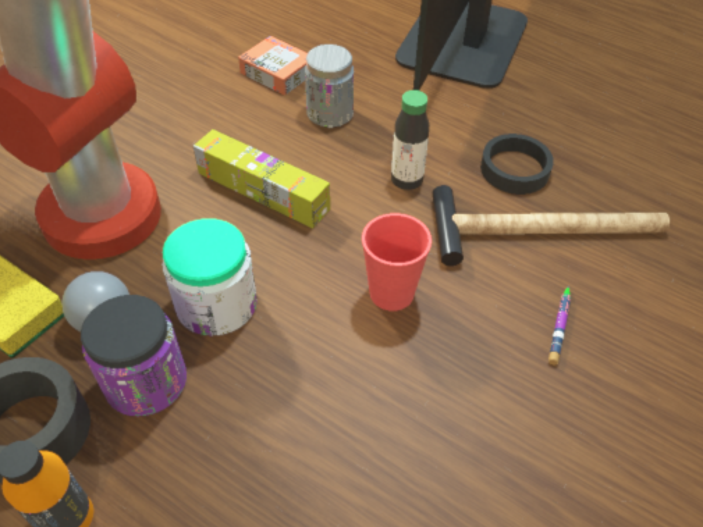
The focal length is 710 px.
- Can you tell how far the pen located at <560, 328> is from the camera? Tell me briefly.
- Depth: 77.0 cm.
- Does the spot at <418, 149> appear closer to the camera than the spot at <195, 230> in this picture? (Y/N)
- N.
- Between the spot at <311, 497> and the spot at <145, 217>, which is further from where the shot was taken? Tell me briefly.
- Farther: the spot at <145, 217>
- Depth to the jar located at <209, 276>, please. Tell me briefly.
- I'd estimate 70.0 cm.
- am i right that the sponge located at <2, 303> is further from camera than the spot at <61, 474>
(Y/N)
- Y.
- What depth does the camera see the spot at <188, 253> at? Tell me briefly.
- Around 71.8 cm.
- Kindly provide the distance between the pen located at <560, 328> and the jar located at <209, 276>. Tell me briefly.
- 37.8 cm or so.
